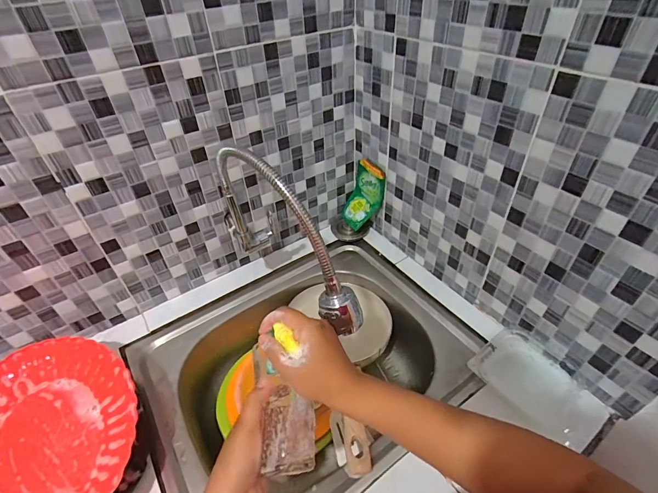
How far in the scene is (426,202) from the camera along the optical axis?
618mm

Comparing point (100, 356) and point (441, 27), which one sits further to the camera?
point (100, 356)

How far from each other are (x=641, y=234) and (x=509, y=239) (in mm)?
154

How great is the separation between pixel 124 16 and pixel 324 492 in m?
0.63

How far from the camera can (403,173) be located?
63.8cm

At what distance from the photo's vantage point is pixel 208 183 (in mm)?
589

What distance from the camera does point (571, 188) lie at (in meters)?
0.41

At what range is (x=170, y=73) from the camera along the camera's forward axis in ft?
1.56

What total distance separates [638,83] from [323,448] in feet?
2.09

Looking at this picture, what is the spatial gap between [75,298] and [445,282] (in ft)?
2.09

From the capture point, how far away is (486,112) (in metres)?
0.46

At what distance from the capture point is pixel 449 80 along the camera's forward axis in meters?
0.48

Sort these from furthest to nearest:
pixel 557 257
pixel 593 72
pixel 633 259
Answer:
pixel 557 257 > pixel 633 259 > pixel 593 72

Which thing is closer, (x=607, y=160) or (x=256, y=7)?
(x=607, y=160)

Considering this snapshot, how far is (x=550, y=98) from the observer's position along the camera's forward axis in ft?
1.27

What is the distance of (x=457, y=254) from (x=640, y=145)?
0.996ft

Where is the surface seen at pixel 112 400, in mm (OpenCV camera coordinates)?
(-295, 210, 478)

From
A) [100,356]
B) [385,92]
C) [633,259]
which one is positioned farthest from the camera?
[385,92]

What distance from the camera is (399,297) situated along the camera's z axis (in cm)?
66.5

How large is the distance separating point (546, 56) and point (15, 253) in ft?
2.32

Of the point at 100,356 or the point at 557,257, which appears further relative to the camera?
the point at 100,356

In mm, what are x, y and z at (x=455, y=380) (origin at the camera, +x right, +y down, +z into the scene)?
(196, 208, 544)

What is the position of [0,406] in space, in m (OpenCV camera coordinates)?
(-0.448, 0.219, 0.477)
